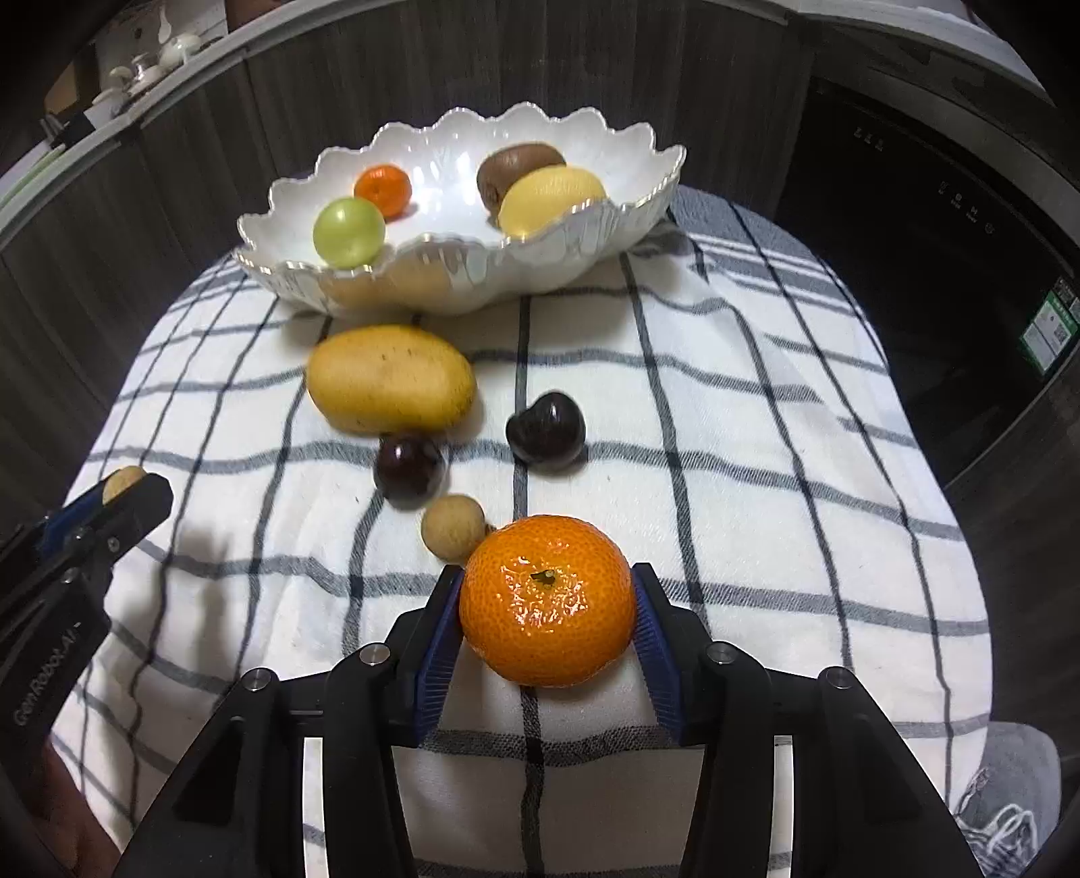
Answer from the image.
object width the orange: 4.5 centimetres
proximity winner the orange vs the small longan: The orange
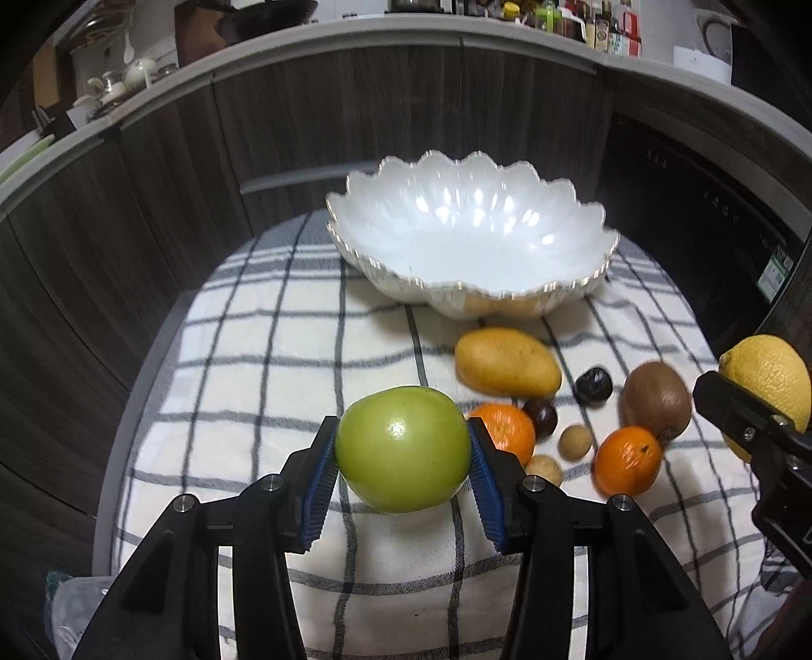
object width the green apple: 4.4 centimetres
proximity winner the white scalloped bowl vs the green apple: The green apple
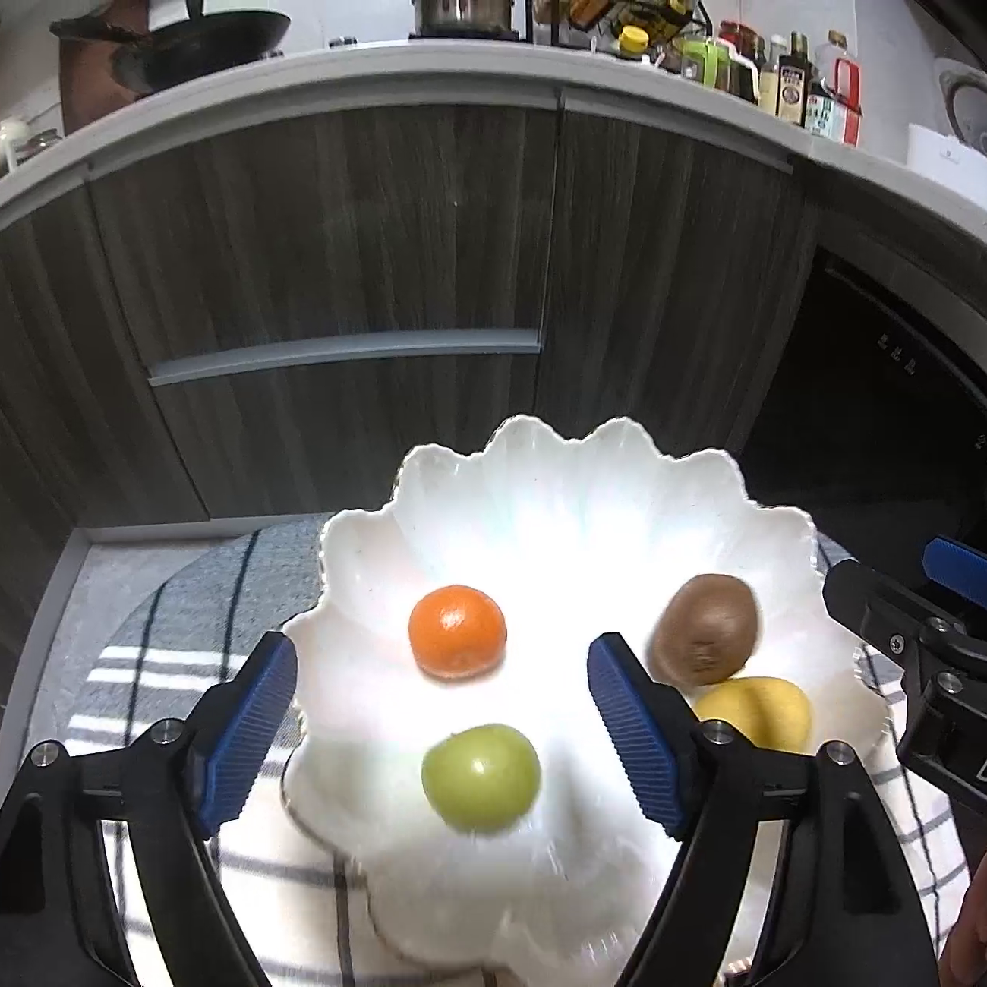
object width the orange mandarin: 4.5 centimetres
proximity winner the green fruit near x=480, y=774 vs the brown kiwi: The green fruit
